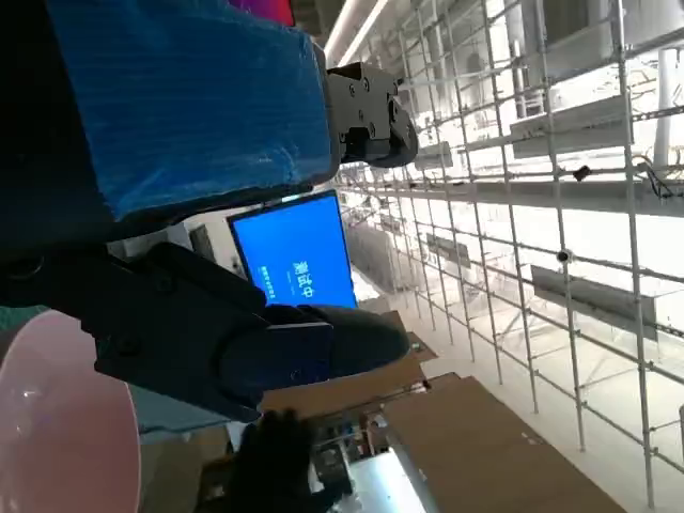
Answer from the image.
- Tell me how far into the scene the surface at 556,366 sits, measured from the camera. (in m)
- ~3.62 m.
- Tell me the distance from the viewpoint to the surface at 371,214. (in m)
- ~6.22 m.
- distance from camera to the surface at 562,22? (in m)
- ~2.82 m.
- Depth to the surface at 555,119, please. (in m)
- ~3.07 m.
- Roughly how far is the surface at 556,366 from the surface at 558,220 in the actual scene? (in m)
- ~1.31 m.
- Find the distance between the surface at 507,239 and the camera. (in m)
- ~4.01 m.
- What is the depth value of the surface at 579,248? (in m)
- ~3.18 m.
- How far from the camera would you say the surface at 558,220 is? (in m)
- ~3.21 m.
